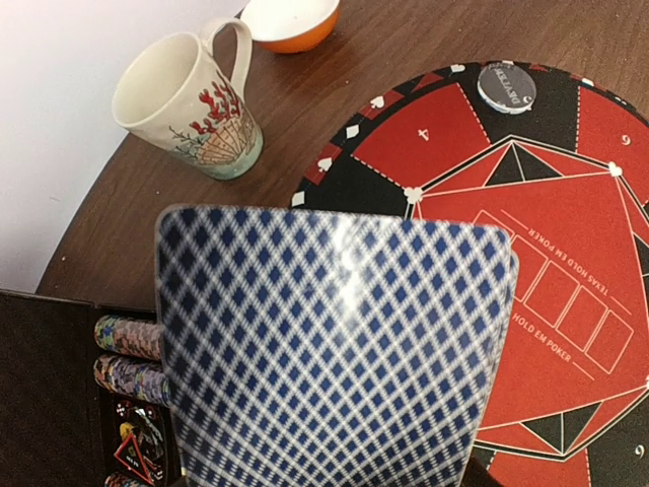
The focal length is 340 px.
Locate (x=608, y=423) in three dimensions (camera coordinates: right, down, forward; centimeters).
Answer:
(24.1, 15.0, 20.7)

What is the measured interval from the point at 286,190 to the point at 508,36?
30.7cm

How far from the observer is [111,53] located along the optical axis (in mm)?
318

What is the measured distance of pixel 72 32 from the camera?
0.852 ft

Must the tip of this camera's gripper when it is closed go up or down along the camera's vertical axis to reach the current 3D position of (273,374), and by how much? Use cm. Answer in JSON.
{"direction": "up", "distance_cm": 3.2}

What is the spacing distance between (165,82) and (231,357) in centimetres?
29.4

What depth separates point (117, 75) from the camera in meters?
0.345

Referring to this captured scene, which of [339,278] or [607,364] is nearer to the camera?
[339,278]

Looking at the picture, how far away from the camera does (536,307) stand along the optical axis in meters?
0.246

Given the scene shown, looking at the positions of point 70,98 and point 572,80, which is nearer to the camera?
point 572,80

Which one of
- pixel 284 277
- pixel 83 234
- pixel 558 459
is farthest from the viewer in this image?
pixel 83 234

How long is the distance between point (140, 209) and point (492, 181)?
385 millimetres

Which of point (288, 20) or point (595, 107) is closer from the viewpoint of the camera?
point (595, 107)

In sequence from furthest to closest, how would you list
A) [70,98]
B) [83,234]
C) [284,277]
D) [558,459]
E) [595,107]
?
[83,234] → [70,98] → [595,107] → [558,459] → [284,277]

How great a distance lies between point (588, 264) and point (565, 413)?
130mm

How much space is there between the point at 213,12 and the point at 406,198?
0.392m

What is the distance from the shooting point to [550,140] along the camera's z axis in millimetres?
267

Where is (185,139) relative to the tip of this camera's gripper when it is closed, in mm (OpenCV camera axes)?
(-120, -143, 150)

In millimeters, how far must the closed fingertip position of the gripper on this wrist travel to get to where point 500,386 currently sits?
207

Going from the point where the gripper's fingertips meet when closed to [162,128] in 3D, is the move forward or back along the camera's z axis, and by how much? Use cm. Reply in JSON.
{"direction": "forward", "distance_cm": 12.7}

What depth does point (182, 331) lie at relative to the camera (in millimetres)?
51

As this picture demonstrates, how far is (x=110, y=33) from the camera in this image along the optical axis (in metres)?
0.299

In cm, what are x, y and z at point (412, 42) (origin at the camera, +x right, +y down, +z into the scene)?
(8.7, -23.5, 32.4)

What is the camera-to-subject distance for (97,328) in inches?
11.62

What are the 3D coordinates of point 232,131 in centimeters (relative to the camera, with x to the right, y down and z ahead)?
(-8.9, -10.6, 27.7)

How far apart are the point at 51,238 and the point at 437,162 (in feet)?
1.750

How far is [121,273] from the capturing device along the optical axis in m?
0.356
